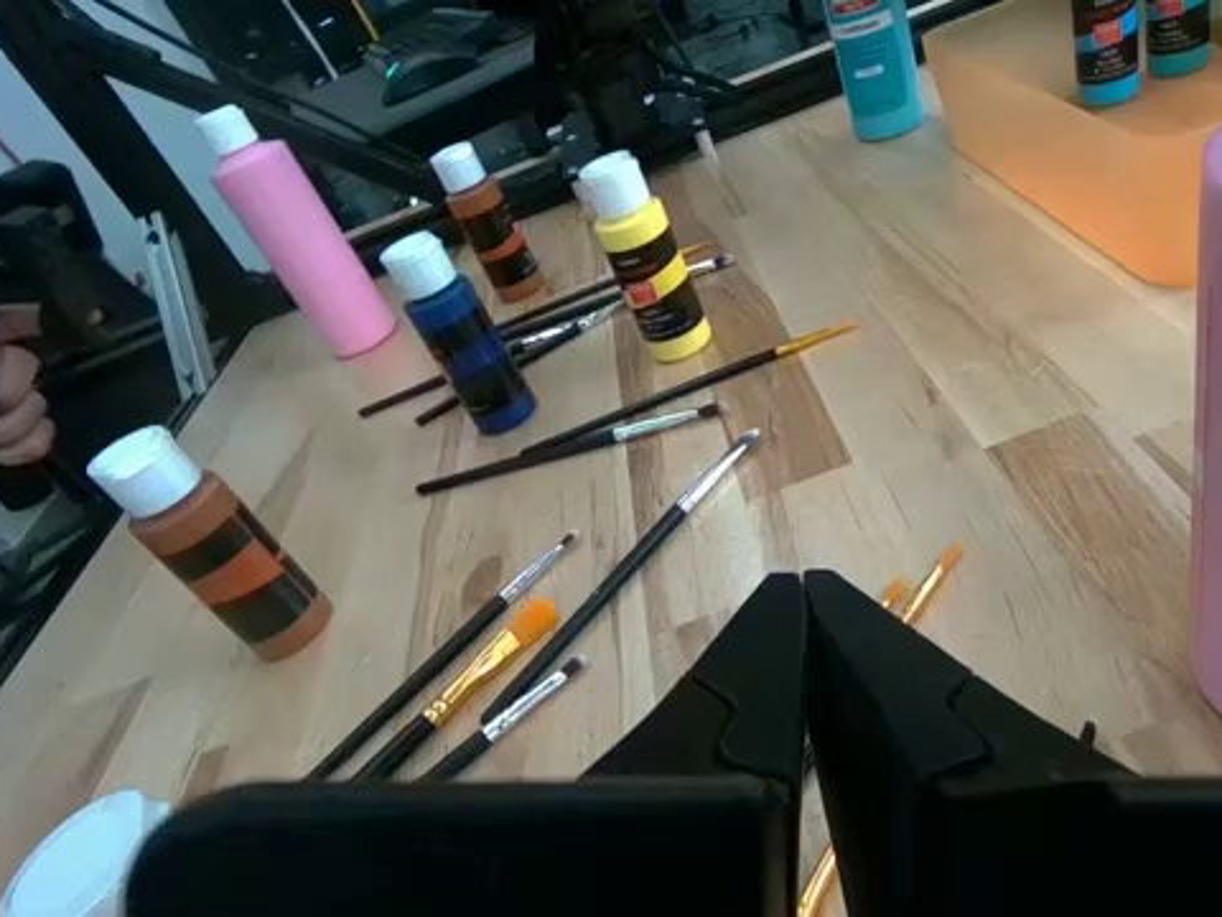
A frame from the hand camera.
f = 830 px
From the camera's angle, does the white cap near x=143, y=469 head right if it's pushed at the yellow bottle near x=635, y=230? yes
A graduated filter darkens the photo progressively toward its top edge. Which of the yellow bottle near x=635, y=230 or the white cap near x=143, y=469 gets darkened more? the yellow bottle
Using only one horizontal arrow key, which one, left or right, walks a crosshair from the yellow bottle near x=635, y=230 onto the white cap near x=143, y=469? left
